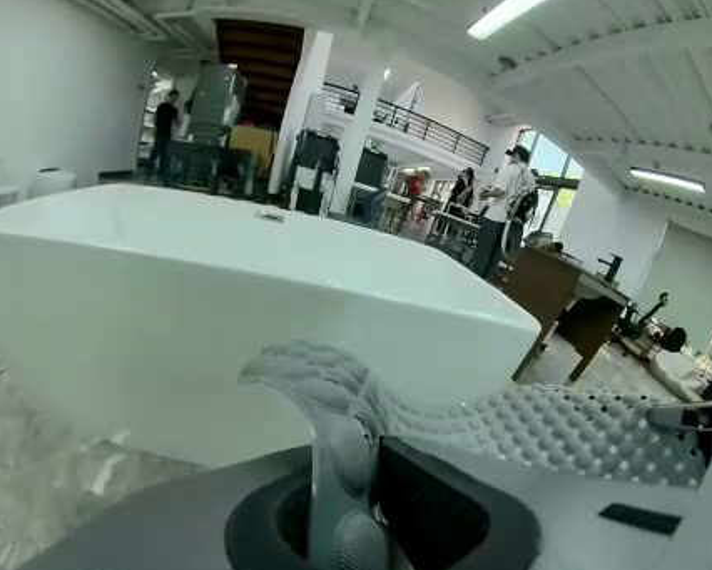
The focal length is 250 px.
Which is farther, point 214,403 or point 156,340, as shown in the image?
point 214,403

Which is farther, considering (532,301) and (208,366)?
(532,301)

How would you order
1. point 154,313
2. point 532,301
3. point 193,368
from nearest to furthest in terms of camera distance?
1. point 154,313
2. point 193,368
3. point 532,301

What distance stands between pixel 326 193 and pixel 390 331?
254.0 centimetres

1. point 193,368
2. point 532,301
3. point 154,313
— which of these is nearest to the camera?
point 154,313

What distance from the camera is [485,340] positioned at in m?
0.434

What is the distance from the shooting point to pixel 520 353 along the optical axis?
47.0cm

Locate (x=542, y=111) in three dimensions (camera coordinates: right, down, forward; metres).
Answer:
(2.680, -2.667, 2.821)

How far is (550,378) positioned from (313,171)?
9.265 feet

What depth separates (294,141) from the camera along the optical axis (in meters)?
3.327

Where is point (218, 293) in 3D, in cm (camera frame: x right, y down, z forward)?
(-19.7, 0.9, 33.8)

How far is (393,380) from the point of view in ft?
1.465

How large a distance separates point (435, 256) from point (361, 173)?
2.605 meters

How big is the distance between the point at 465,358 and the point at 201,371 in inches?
19.20

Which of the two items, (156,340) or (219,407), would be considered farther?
(219,407)

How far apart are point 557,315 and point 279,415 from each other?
137.3cm

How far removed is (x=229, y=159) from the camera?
8.052 feet

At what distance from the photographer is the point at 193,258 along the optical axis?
32.7 cm

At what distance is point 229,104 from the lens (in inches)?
108.63

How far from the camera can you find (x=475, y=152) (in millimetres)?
5627

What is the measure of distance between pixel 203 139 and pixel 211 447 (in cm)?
343.3

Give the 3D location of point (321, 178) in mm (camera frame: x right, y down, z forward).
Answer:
(-370, -1143, 2612)

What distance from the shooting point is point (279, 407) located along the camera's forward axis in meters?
0.446
